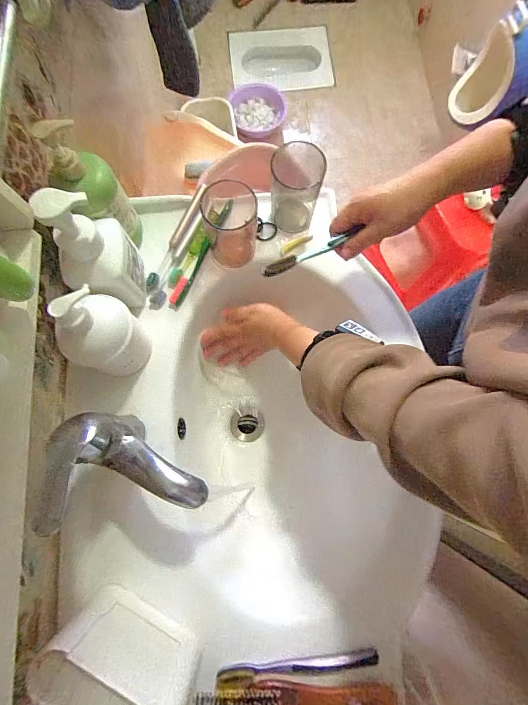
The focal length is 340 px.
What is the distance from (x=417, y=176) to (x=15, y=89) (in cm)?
42.6

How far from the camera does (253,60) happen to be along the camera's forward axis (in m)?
1.544

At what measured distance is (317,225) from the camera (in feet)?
1.578

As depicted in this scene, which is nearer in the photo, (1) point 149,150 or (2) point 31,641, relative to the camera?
(2) point 31,641

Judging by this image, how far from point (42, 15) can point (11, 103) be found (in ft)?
0.380

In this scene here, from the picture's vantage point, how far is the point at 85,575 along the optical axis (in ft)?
1.215

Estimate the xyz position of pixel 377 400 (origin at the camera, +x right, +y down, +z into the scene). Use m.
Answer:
(0.099, 0.042, 0.292)

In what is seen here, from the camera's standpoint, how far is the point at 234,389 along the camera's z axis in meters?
0.559

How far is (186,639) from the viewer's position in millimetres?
359

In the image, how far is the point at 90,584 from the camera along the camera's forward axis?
0.368m

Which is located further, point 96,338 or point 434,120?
point 434,120

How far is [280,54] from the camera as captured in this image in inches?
60.93

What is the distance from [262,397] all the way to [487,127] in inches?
17.18

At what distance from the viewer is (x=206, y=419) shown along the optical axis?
0.545m

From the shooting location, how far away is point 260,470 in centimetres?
53.9

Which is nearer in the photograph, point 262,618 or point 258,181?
point 262,618

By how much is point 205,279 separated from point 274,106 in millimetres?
1313

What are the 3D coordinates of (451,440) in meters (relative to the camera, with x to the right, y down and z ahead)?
(0.129, 0.060, 0.230)

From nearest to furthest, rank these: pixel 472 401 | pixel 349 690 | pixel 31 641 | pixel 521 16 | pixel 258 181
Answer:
1. pixel 472 401
2. pixel 31 641
3. pixel 349 690
4. pixel 258 181
5. pixel 521 16

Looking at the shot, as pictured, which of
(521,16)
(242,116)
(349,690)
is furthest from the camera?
(242,116)

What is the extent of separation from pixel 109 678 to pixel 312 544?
10.81 inches

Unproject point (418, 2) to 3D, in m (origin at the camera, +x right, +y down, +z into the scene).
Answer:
(0.684, -1.545, 1.484)

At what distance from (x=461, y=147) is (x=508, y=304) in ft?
0.537
